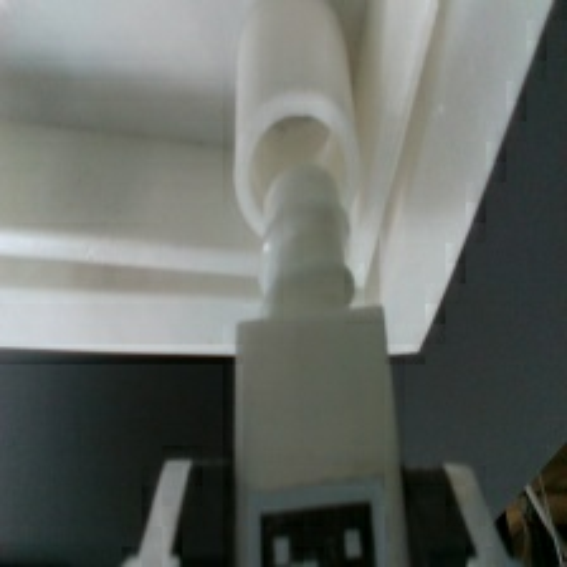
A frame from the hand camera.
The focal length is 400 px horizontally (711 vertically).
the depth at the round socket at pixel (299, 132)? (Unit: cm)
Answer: 11.1 cm
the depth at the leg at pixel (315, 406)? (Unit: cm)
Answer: 7.5 cm
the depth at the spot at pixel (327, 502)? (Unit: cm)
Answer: 7.2 cm
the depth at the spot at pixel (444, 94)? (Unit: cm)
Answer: 9.8 cm
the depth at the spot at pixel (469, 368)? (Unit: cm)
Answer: 21.3 cm
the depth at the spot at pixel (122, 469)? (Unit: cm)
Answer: 25.9 cm
